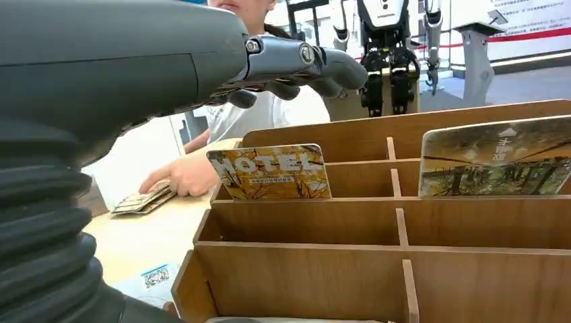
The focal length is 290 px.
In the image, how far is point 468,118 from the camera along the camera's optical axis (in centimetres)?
16.0

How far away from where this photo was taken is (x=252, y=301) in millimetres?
140

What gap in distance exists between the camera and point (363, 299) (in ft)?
0.411

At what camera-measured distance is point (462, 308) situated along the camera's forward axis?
117 mm

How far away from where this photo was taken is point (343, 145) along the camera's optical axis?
17.6cm

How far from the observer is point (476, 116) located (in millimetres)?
159

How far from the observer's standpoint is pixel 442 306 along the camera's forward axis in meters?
0.119

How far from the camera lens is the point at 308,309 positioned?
0.134m

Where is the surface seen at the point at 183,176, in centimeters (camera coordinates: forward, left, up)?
(42.2, 14.7, -1.9)

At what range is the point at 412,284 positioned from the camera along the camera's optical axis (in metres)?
0.104

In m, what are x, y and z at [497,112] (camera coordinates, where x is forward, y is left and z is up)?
(0.156, -0.115, 0.028)
